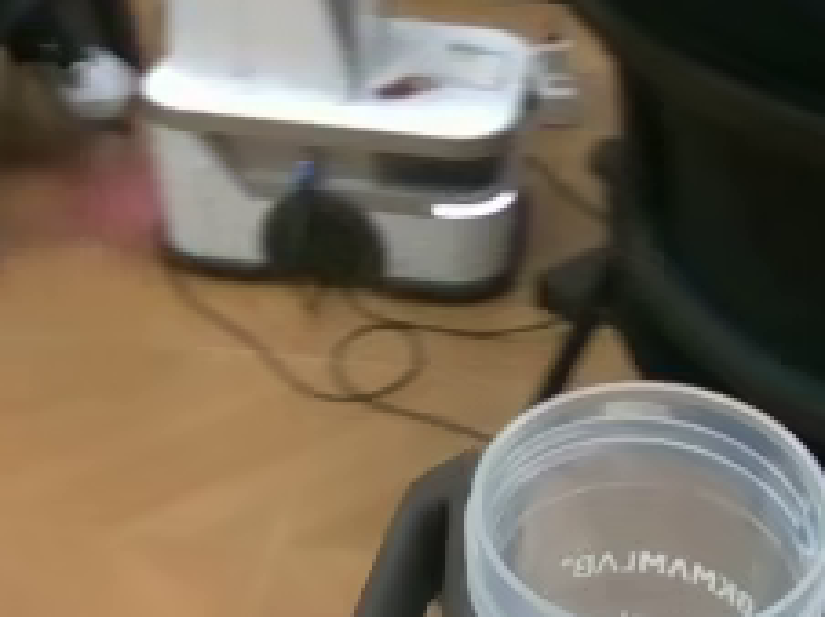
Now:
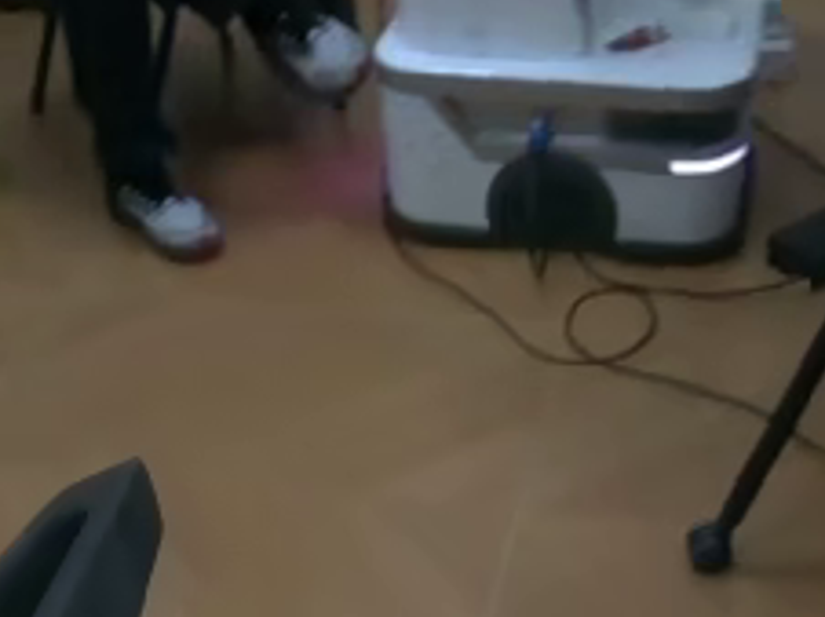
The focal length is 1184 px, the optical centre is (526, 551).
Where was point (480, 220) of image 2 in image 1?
[250, 255]
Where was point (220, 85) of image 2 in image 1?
[4, 100]
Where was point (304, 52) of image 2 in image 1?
[72, 83]
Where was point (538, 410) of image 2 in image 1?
[300, 445]
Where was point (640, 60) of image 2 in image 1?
[406, 107]
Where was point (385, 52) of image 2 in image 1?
[152, 88]
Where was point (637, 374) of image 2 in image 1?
[397, 410]
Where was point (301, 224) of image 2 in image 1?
[75, 251]
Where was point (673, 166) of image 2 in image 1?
[437, 210]
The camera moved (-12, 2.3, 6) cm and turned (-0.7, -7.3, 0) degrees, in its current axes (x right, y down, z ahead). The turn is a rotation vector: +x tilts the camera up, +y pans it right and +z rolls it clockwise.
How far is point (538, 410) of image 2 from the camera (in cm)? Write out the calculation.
Same point in image 1: (300, 445)
Lens distortion: small
Corrected for the turn = (300, 445) rotated by (0.7, 7.3, 0) degrees = (453, 432)
Parallax in x = 453 - 538 = -85 px
Pixels from centre = 453 - 526 = -73 px
Depth = (focal length × move right - pixels from centre × move ahead) / parallax = (1184 × (-12) - (-73) × 6) / (-85) = (-14208 - (-438)) / (-85) = -13770 / (-85) = 162.0 cm
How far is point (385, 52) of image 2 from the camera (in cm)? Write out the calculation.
Same point in image 1: (152, 88)
Lens distortion: small
Corrected for the turn = (152, 88) rotated by (0.7, 7.3, 0) degrees = (311, 86)
Parallax in x = 311 - 385 = -74 px
Pixels from centre = 311 - 526 = -215 px
Depth = (focal length × move right - pixels from centre × move ahead) / parallax = (1184 × (-12) - (-215) × 6) / (-74) = (-14208 - (-1290)) / (-74) = -12918 / (-74) = 174.6 cm
